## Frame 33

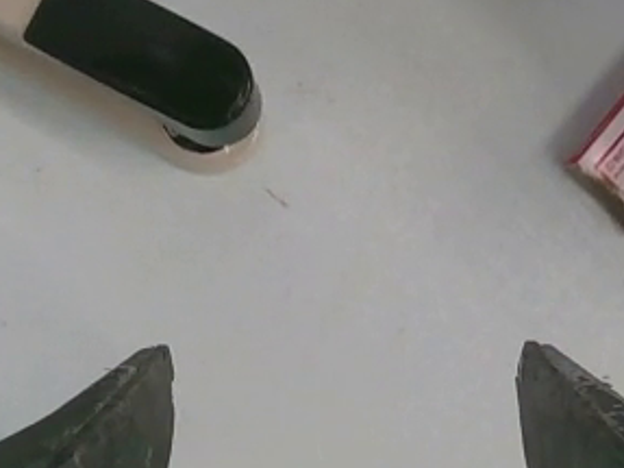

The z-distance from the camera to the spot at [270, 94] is 31.7cm.
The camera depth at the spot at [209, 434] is 30.3cm.
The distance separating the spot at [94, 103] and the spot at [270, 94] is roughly 6.3cm.
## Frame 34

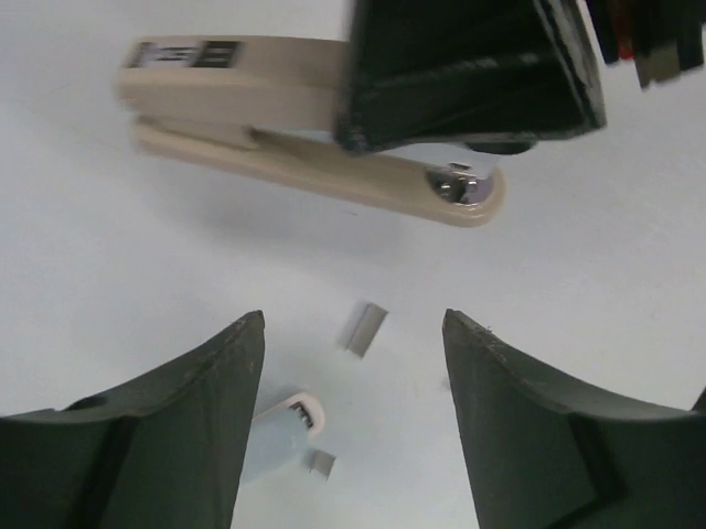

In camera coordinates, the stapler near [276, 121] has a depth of 14.3cm.
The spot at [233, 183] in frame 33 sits 31.4cm from the camera.
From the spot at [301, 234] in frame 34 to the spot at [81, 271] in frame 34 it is 17.6cm.
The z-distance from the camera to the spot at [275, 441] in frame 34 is 24.7cm.
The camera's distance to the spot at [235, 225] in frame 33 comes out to 31.4cm.
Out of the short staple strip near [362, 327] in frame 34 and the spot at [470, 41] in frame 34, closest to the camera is the spot at [470, 41] in frame 34.
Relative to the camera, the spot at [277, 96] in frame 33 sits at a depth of 31.7cm.
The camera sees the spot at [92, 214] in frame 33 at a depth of 29.8cm.
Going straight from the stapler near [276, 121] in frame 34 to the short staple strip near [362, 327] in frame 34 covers 16.8cm.
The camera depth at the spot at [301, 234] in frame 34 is 29.1cm.
